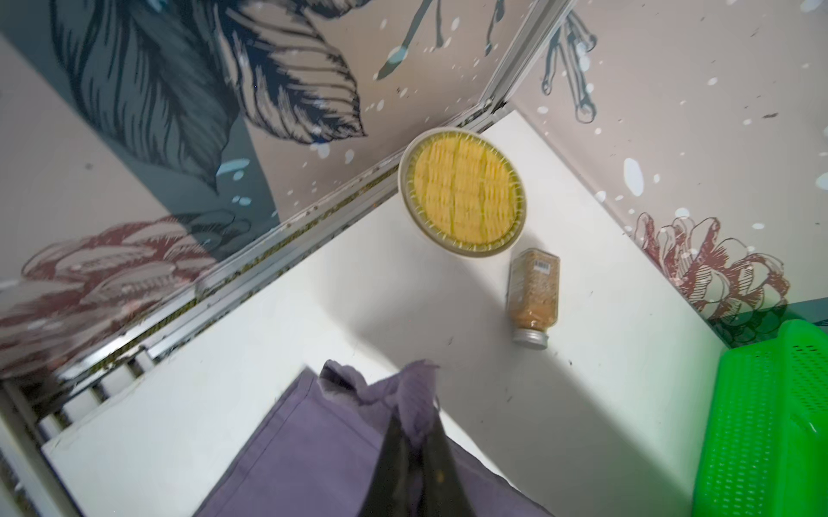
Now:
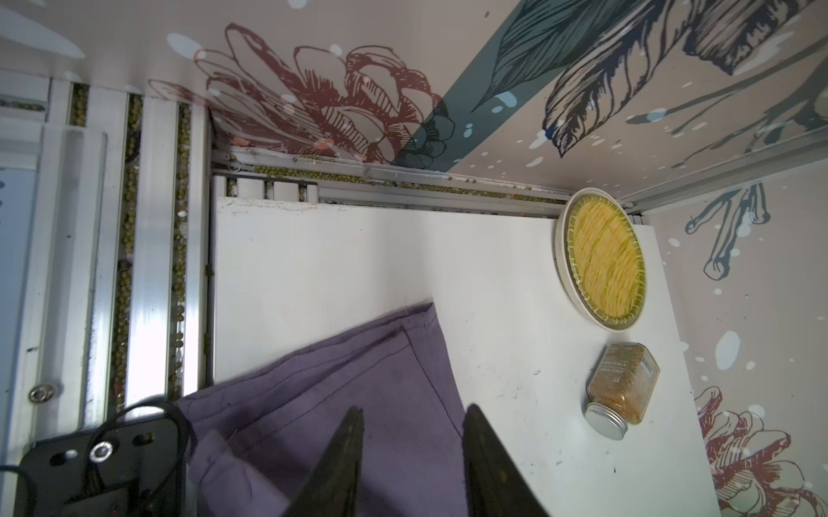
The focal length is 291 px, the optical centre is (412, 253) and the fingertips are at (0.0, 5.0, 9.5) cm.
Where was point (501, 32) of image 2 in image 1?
[129, 159]
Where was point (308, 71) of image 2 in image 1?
[14, 307]
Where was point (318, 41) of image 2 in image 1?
out of view
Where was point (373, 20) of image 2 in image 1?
out of view
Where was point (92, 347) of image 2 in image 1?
out of view
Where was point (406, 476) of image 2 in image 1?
out of view
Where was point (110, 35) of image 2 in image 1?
out of view
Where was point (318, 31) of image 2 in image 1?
out of view
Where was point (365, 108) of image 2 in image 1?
[117, 272]
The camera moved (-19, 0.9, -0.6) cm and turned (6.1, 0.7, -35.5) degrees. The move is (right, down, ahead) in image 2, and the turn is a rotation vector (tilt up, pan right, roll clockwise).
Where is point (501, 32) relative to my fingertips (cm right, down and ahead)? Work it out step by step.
Same point in image 1: (129, 159)
Lens distortion: small
Without the rotation = (129, 159) rotated by (-6.1, -0.7, 35.5) degrees = (232, 50)
Disparity in x = 232 - 501 = -269 px
Pixels from centre = 232 - 412 = -180 px
Depth = (focal length · move right - pixels from centre · move ahead) / disparity = (291 · (-19) - (-180) · (-0.6)) / (-269) = (-5529 - 108) / (-269) = -5637 / (-269) = 21.0 cm
Right of the camera ≈ 6.5 cm
Down from the camera ≈ -15.0 cm
Offset = (right, down, depth) - fingertips = (6.5, -15.0, 21.0) - (0.0, 5.0, 9.5) = (6.5, -20.0, 11.5) cm
Between the fingers? no
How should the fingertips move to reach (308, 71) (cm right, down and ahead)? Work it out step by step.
Same point in image 1: (14, 307)
Lens distortion: small
Without the rotation = (14, 307) rotated by (-6.1, -0.7, 35.5) degrees = (45, 94)
Disparity in x = 45 - 308 = -263 px
Pixels from centre = 45 - 412 = -367 px
Depth = (focal length · move right - pixels from centre · move ahead) / disparity = (291 · (-19) - (-367) · (-0.6)) / (-263) = (-5529 - 220.2) / (-263) = -5749.2 / (-263) = 21.9 cm
Right of the camera ≈ -7.9 cm
Down from the camera ≈ -12.9 cm
Offset = (right, down, depth) - fingertips = (-7.9, -12.9, 21.9) - (0.0, 5.0, 9.5) = (-7.9, -17.9, 12.4) cm
Between the fingers? no
